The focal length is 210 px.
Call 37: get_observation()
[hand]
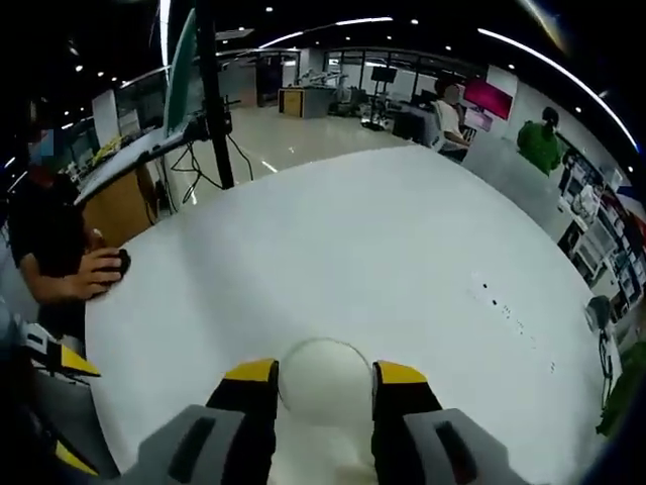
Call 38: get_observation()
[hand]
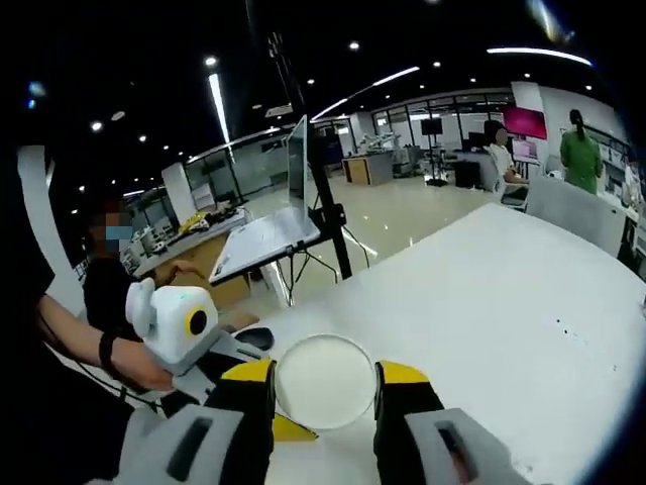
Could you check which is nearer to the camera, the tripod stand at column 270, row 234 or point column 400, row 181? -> the tripod stand at column 270, row 234
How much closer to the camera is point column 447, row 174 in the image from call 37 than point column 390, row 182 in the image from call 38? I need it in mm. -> 4053 mm
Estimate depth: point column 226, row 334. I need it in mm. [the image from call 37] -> about 214 mm
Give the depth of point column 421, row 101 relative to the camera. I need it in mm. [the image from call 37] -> about 2903 mm
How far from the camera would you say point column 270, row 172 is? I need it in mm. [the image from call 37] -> about 2024 mm
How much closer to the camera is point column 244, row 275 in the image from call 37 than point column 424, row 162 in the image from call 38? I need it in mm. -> 4257 mm
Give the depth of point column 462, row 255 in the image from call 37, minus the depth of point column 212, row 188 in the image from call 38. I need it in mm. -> -4655 mm
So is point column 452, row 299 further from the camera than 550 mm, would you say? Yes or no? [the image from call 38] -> no
